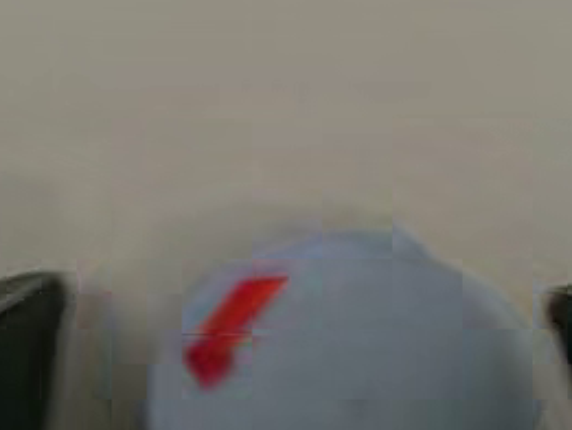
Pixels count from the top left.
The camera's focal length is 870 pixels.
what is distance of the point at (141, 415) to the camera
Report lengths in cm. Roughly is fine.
The camera is 11 centimetres from the point at (141, 415).
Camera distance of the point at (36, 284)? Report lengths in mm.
It's roughly 89 millimetres from the lens.
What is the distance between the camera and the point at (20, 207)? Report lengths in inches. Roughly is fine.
Looks like 5 inches.
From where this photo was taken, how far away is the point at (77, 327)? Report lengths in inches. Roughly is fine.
Estimated at 4 inches.
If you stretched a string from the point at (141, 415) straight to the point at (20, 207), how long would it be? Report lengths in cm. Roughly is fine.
Roughly 3 centimetres.
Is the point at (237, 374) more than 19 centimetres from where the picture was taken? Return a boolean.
False
